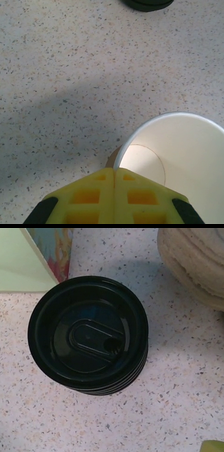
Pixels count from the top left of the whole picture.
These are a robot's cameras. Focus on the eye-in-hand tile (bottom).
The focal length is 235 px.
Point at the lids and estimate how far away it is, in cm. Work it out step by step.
Pixel: (88, 334)
Edge pixels: (27, 335), (147, 335)
Span in the image = 147 - 27 = 120 px
Real span ≈ 9.2 cm
Depth = focal length * real span / span in the image = 235 * 9.2 / 120 = 18.0 cm
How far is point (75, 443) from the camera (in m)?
0.232
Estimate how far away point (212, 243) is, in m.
0.139
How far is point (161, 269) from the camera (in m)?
0.242
